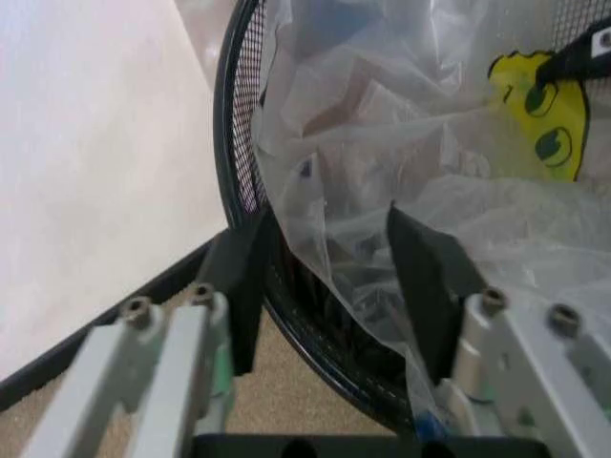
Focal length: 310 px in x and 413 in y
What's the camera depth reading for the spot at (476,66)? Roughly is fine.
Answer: 0.23 meters
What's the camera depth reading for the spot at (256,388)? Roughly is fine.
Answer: 0.47 meters
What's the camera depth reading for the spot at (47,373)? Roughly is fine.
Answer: 0.55 meters
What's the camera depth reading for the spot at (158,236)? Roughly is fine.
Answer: 0.50 meters
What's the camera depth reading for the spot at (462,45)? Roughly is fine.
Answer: 0.23 meters
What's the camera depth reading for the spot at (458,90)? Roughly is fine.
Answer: 0.23 meters
